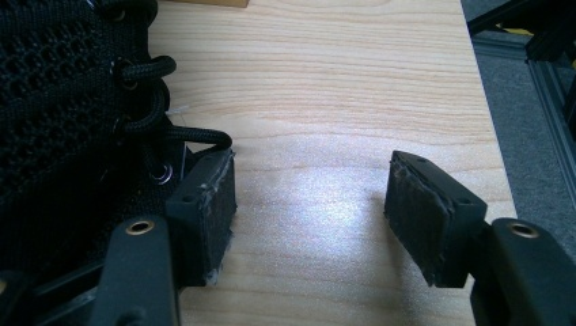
Q1. From this vantage point, how far off is pixel (473,184)? Tell me briefly.
A1. It's 4.6 inches away.

Q2. From this vantage point, how far off is pixel (516,74)? Tell me briefly.
A2. It's 40.5 inches away.

Q3. From this vantage point, how far off is pixel (434,211)? Tell me briefly.
A3. It's 2.8 inches away.

